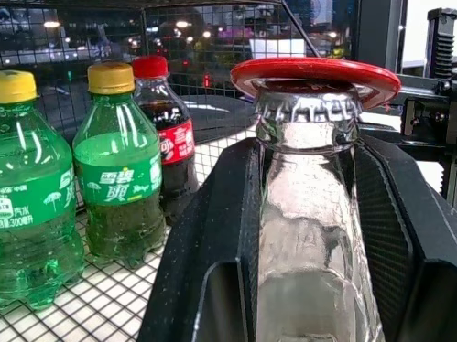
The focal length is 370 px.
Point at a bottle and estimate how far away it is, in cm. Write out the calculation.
Pixel: (32, 252)
Edge pixels: (32, 75), (32, 307)
Size in the image = 307 - 75 = 232 px
Real size ≈ 16.1 cm
Depth = focal length * real size / size in the image = 370 * 16.1 / 232 = 25.7 cm
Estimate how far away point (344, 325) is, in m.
0.102
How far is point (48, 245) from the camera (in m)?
0.246
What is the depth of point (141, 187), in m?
0.270
